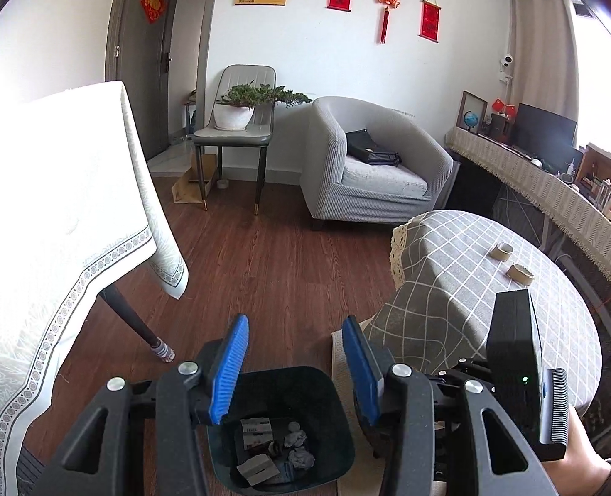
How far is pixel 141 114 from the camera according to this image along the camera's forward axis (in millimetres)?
1717

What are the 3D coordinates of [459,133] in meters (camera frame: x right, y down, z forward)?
(1.083, -0.807, 1.425)

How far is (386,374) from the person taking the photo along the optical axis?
0.08 meters

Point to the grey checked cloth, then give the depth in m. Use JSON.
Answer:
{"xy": [463, 271], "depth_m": 0.313}

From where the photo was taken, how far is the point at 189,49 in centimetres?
174.5

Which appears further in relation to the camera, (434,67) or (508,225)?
(508,225)

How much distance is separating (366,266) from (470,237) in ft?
2.42

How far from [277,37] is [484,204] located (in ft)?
5.96

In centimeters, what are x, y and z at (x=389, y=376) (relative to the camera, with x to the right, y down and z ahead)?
(3.0, 4.5, 7.8)

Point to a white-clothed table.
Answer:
(47, 188)

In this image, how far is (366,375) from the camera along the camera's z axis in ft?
0.27

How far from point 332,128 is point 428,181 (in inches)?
23.14

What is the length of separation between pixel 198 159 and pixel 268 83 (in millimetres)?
620

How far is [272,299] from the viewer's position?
2.965ft

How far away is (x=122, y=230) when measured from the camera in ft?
0.99

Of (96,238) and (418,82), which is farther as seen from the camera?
(418,82)

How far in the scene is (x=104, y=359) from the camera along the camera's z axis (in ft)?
1.84

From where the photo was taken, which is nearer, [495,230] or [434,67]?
[495,230]

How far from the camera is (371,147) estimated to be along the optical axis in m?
1.31
